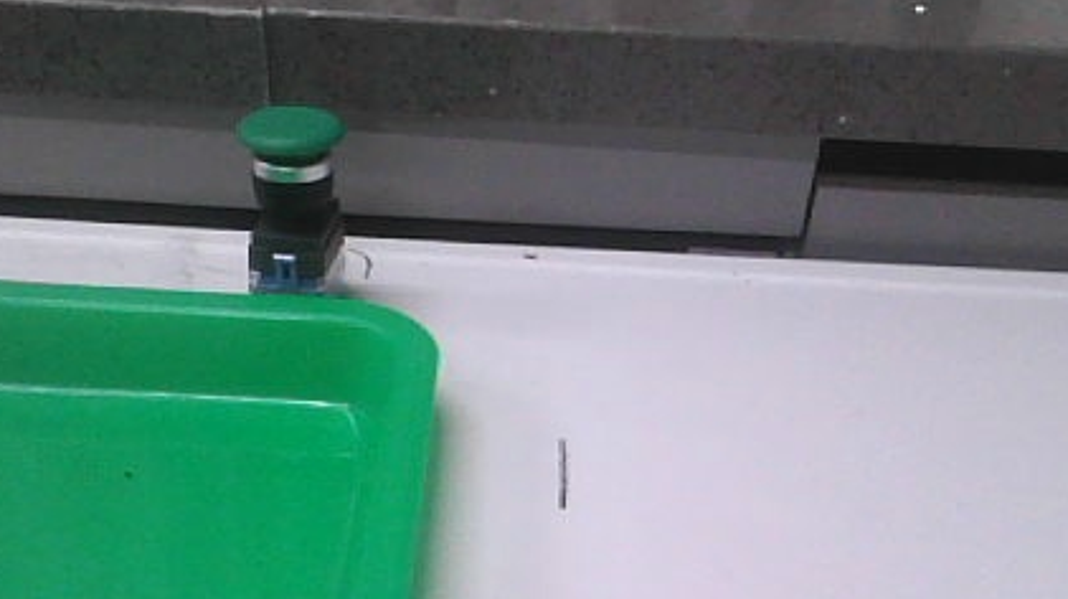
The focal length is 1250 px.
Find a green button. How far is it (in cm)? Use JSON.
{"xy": [280, 133], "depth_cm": 43.6}
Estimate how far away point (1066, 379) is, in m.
0.456
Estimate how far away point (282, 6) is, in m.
0.491
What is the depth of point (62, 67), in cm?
50.1
